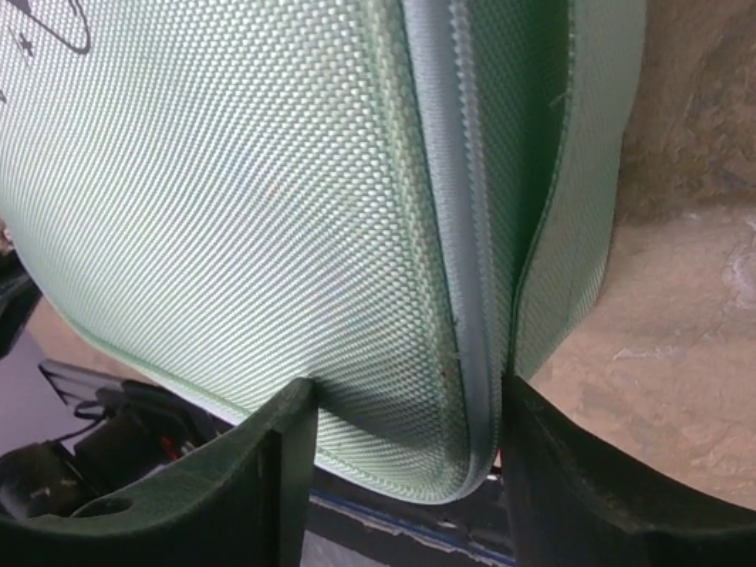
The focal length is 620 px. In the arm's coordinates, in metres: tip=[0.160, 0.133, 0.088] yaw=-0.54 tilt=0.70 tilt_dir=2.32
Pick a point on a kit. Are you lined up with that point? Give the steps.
Kit: pixel (226, 186)
Spot straight below the gripper: (407, 387)
Gap right in the image: about -0.027 m
Gap up in the image: about 0.054 m
Image right, in the arm's axes = (cos(yaw), sin(yaw)) = (cos(-0.54), sin(-0.54)) = (0.858, -0.514)
Image up, in the arm's axes = (-sin(yaw), cos(yaw)) = (0.514, 0.858)
Move = gap right * image right + gap up * image up = -0.027 * (0.858, -0.514) + 0.054 * (0.514, 0.858) = (0.005, 0.060) m
Target = tip + move = (0.160, 0.133) + (0.005, 0.060) = (0.165, 0.193) m
Distance to move = sqrt(0.005^2 + 0.060^2) = 0.060 m
Lined up (within 0.02 m)? 0.060 >= 0.02, so no
